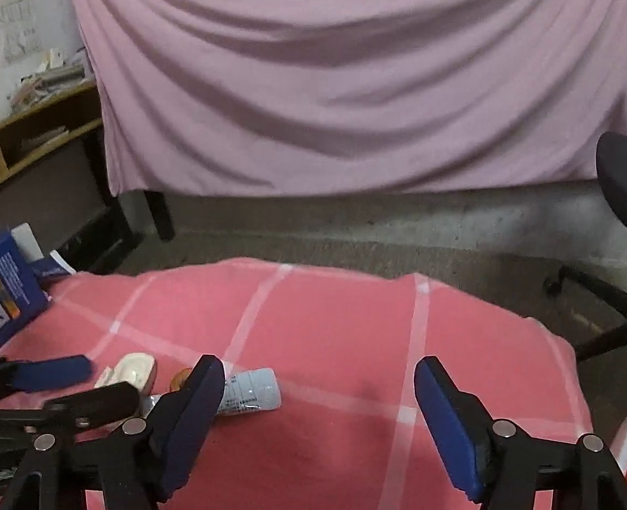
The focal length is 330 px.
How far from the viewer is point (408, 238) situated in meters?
1.053

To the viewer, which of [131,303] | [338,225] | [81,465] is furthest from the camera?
[338,225]

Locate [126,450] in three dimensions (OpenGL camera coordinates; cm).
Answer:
(-4.5, -4.5, -5.9)

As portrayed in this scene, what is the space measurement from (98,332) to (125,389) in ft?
0.329

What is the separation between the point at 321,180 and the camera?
35.83 inches

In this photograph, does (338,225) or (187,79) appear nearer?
(187,79)

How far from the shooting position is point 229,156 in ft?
3.039

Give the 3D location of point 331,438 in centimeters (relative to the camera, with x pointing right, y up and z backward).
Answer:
(0.9, -8.7, -14.1)

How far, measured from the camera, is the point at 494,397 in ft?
0.474

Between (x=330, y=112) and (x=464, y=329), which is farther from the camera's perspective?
(x=330, y=112)

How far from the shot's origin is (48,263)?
0.282 m

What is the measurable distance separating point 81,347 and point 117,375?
0.070 m

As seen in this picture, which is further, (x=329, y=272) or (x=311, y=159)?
(x=311, y=159)

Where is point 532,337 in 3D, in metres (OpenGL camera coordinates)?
(0.144, -0.052, -0.180)

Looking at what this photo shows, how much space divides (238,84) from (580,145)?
930 millimetres

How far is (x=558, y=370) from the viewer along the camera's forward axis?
15.6cm

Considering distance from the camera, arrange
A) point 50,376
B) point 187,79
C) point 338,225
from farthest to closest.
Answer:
point 338,225 > point 187,79 > point 50,376

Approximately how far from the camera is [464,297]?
0.204 metres

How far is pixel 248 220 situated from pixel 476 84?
0.865m

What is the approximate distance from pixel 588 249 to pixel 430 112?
0.717 m

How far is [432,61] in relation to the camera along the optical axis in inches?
26.32

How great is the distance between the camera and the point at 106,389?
0.418 ft

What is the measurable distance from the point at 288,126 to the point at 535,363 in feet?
2.718
